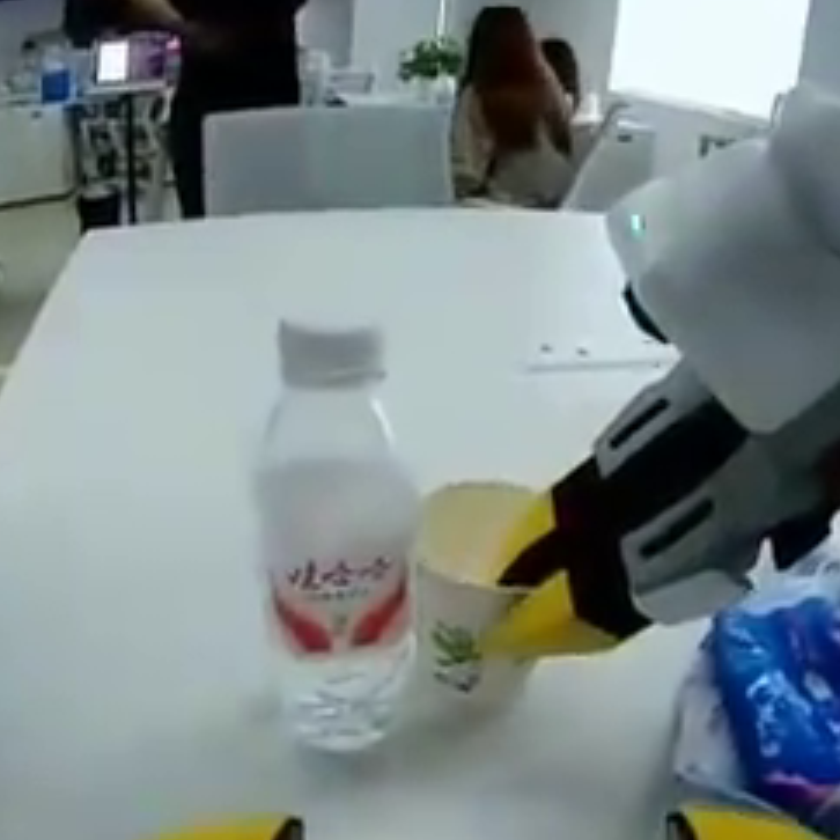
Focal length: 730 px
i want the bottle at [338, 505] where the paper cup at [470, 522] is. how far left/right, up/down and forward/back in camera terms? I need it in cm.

right: 3.8, down: 0.8, forward: 8.7

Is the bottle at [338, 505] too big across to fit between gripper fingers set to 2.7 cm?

Yes

